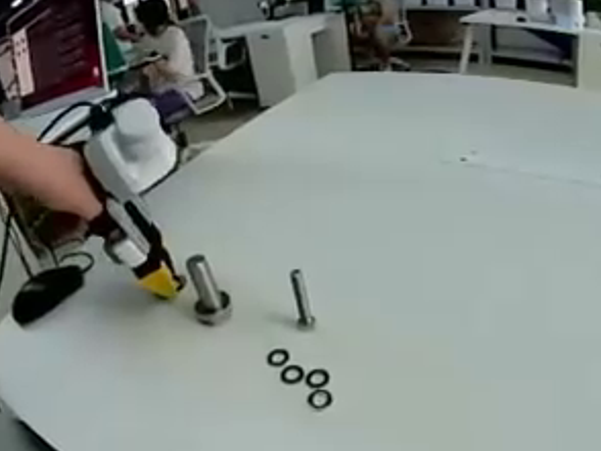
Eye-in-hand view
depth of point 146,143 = 14.0 inches
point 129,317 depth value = 17.0 inches
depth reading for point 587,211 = 17.8 inches
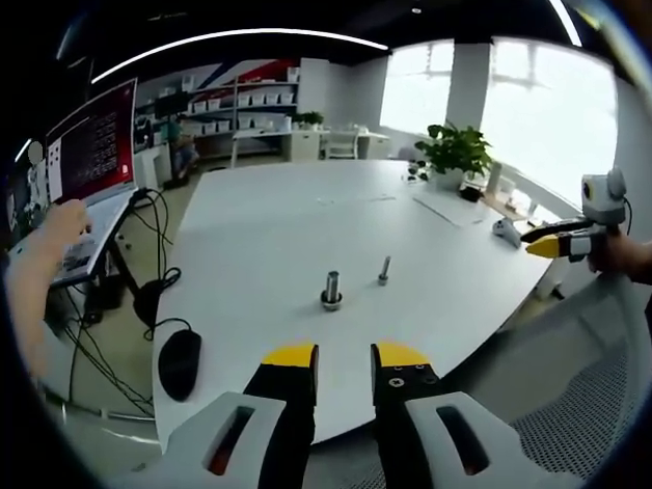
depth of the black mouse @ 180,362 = 8.7 inches
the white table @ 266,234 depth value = 21.0 inches
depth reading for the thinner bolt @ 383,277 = 16.1 inches
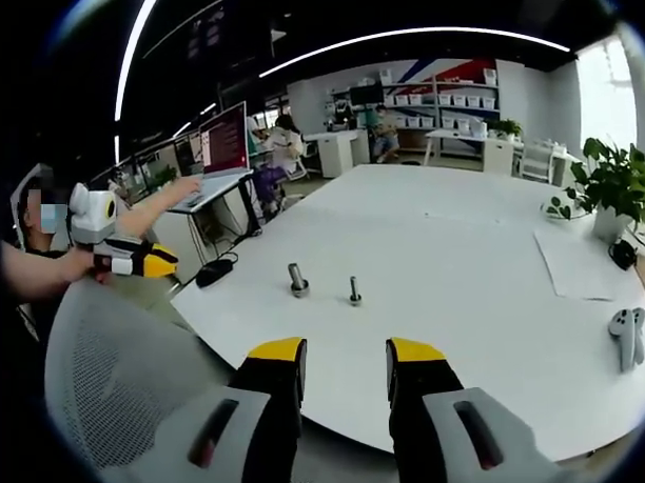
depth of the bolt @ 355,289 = 14.6 inches
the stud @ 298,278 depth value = 15.9 inches
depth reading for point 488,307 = 11.3 inches
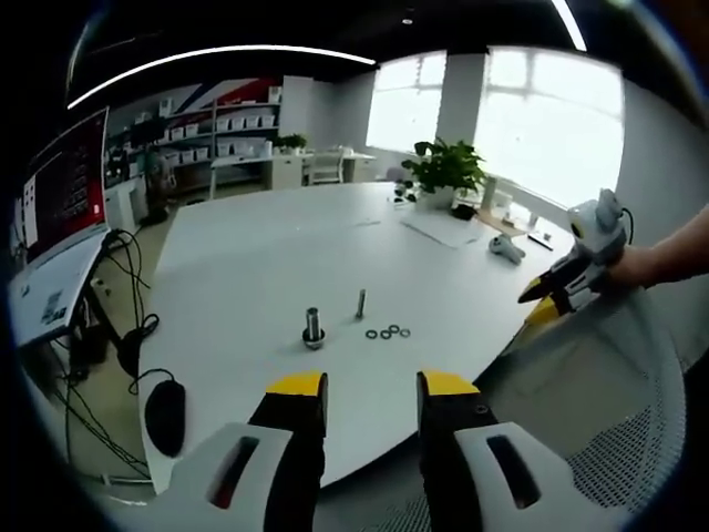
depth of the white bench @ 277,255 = 22.3 inches
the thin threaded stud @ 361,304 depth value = 15.7 inches
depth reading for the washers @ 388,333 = 15.4 inches
